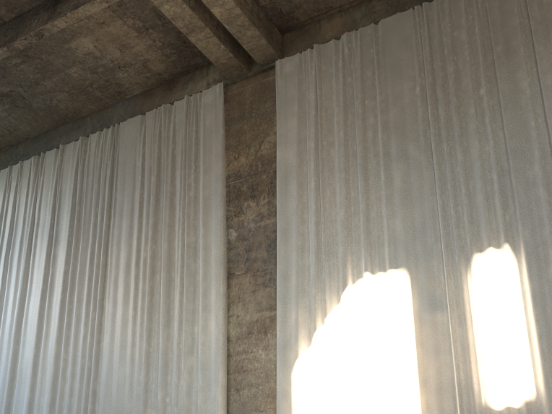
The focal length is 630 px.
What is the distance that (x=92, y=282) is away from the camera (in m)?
11.7

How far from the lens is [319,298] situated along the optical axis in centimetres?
907

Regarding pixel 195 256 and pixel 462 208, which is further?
pixel 195 256

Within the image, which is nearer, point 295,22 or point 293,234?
point 293,234

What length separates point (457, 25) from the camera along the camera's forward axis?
9757mm

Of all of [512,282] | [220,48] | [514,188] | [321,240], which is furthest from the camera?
[220,48]

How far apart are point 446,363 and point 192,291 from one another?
14.5 ft

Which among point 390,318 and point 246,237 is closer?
point 390,318

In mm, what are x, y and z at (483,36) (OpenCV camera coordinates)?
(2990, -2431, 9489)

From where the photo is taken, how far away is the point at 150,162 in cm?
1212

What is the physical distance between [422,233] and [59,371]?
274 inches

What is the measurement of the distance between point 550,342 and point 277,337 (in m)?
3.77

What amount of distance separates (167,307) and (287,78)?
4.33m

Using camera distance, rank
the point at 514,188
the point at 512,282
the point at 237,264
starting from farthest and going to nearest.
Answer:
1. the point at 237,264
2. the point at 514,188
3. the point at 512,282

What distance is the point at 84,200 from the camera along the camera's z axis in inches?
497

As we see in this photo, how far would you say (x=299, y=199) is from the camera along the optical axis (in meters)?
9.97

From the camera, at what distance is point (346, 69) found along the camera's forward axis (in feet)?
34.6

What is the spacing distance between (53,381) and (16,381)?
3.22ft

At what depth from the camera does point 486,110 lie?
892 cm

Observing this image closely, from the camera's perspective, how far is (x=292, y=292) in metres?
9.36

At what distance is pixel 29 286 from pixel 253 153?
526 cm

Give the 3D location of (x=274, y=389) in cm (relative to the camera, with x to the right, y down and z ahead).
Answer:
(-3, 265, 903)

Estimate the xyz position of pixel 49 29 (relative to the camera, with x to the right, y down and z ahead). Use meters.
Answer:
(-3.65, -2.81, 11.02)
